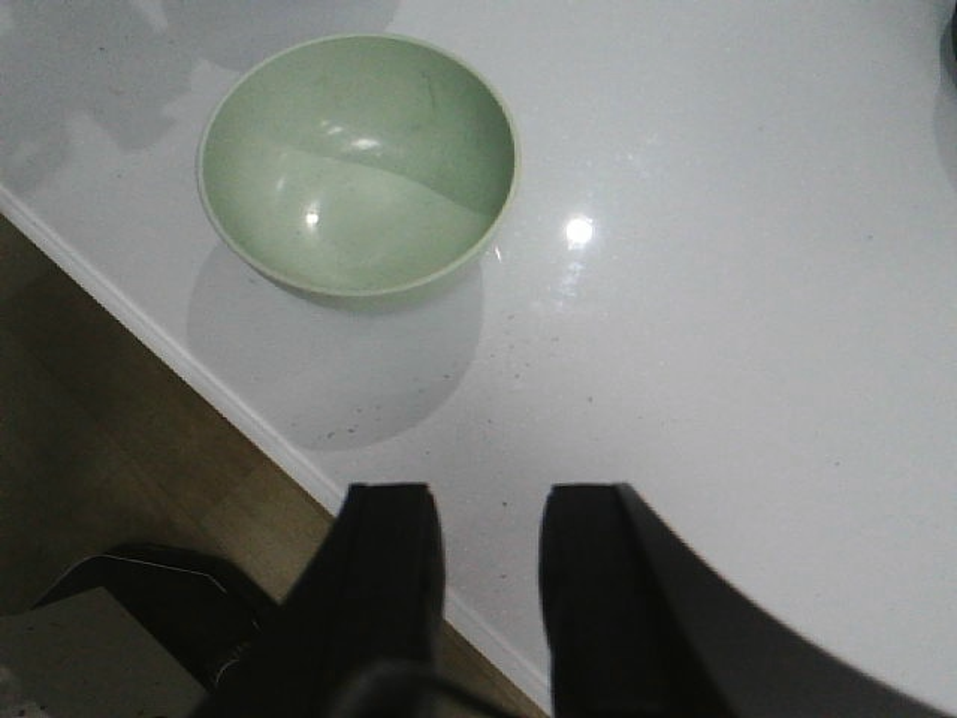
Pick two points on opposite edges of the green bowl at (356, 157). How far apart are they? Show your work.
Real size ≈ 12.9 cm
Edge pixels: (199, 166), (515, 166)
Apparent size = 515 − 199 = 316 px
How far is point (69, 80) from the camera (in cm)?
39.3
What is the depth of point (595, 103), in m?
0.40
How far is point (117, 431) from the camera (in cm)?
105.0
